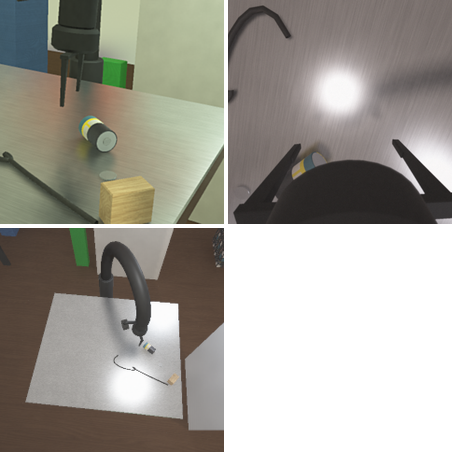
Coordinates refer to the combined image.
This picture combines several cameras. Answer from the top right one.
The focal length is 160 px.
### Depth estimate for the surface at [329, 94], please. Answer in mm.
188 mm

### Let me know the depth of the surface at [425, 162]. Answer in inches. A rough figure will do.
8 in

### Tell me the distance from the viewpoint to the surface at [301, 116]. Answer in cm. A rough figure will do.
20 cm

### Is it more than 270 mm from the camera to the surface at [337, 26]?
no

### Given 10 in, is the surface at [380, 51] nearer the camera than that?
yes

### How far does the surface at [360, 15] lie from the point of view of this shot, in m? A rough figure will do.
0.17 m

